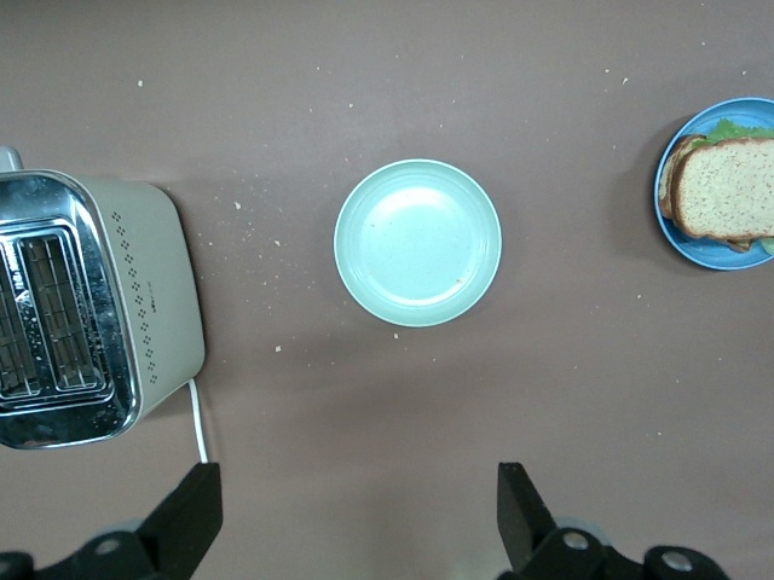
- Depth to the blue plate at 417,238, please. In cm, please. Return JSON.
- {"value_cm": 57.1}
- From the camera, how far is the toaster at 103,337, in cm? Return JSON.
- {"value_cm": 40.8}
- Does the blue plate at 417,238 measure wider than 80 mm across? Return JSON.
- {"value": true}
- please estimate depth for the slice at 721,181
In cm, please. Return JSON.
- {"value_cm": 51.1}
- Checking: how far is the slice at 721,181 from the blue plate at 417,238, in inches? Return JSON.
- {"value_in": 13.4}
